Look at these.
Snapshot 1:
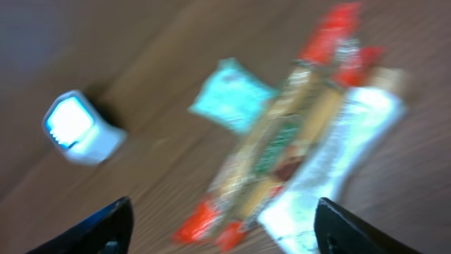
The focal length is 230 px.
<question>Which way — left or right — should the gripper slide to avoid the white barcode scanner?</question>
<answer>right</answer>
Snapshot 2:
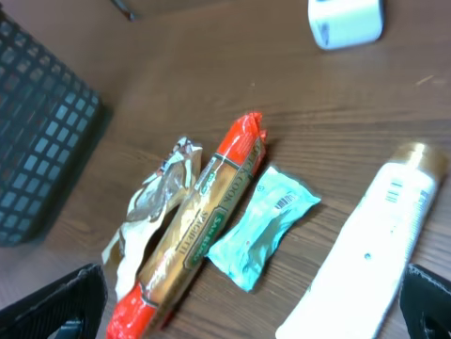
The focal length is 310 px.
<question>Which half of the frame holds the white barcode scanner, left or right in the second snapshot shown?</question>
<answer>right</answer>
